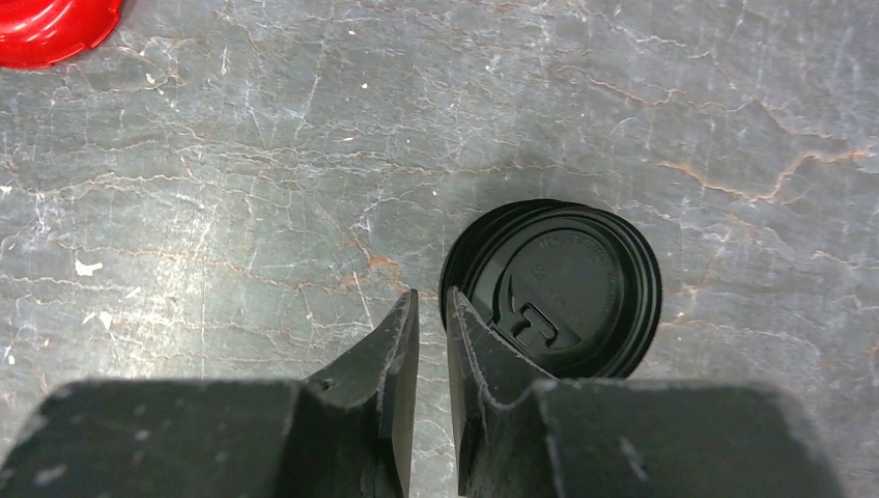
(1) Determine the left-right offset of the black lid at (557,280) from the fingertips. A rough figure will do.
Solution: I'd say 5 cm right.
(2) What distance separates the black lid at (557,280) from the camera? A rough figure will do.
Solution: About 19 cm.
